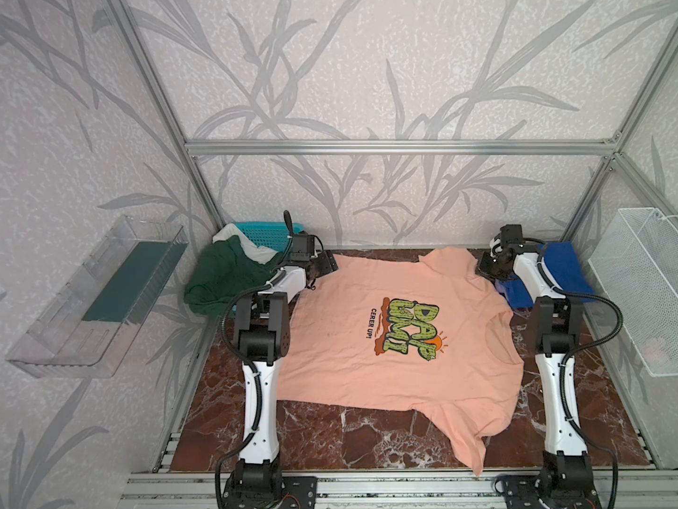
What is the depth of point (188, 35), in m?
0.777
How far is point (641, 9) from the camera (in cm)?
75.3
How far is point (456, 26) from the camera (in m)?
0.774
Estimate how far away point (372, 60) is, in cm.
82.8
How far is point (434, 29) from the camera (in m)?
0.782
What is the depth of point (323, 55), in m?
0.819
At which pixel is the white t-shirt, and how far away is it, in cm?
(262, 254), 121.0 cm
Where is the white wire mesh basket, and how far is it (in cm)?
(669, 287), 66.4 cm
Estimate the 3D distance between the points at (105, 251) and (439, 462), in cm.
85.6
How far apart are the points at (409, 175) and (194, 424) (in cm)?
90.0
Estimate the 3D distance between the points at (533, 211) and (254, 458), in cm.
108.2
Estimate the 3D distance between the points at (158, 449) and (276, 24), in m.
1.047
